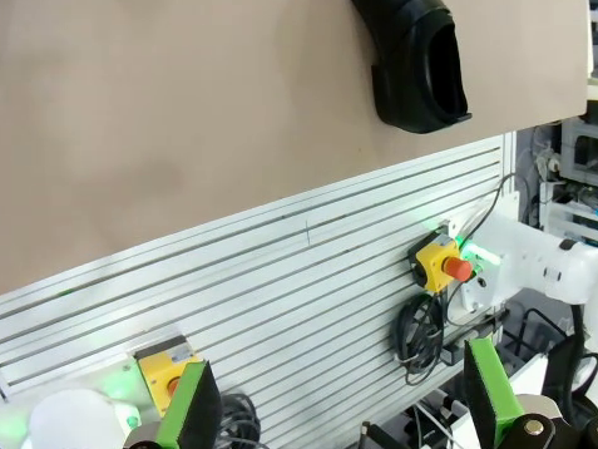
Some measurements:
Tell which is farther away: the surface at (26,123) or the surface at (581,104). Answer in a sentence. Measured from the camera, the farther of the surface at (26,123) and the surface at (581,104) is the surface at (581,104).
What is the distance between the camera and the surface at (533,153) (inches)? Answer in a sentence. By my estimate, the surface at (533,153) is 88.7 inches from the camera.
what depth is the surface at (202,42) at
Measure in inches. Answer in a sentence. The camera is separated from the surface at (202,42) by 14.7 inches.
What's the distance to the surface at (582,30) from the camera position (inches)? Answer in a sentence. The z-distance from the camera to the surface at (582,30) is 27.7 inches.
